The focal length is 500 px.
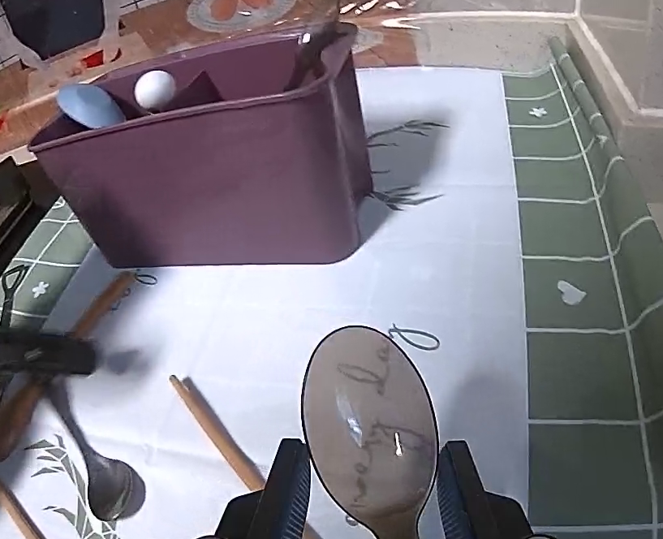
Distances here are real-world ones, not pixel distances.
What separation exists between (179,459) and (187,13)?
44.0 centimetres

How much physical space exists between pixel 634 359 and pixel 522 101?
25.5cm

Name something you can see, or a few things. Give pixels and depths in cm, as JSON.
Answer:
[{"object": "blue utensil", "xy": [89, 104], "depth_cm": 27.8}, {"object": "dark spoon", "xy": [319, 40], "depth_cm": 24.1}, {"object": "translucent spoon", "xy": [371, 424], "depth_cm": 12.9}, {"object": "metal spoon", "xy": [94, 456], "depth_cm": 21.6}, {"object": "mat", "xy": [456, 164], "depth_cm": 32.1}]

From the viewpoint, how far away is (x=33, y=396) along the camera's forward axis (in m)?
0.254

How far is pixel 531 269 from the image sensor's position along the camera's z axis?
0.796 ft

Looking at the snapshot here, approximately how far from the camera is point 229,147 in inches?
8.99

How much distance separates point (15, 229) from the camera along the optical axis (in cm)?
40.6

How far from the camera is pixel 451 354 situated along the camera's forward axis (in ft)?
0.712

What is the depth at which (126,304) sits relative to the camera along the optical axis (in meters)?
0.293

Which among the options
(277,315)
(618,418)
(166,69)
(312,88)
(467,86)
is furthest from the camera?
(467,86)

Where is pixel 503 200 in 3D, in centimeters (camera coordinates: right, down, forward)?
(10.2, -4.3, 28.5)

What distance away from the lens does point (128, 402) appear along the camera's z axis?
0.237m

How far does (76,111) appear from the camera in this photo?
27.5 centimetres

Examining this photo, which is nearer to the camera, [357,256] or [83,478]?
[83,478]

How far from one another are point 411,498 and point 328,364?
4.4cm

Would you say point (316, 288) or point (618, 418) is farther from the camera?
point (316, 288)

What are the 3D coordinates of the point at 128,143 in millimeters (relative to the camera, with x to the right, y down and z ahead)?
(-104, -67, 237)

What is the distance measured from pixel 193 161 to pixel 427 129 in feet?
0.629
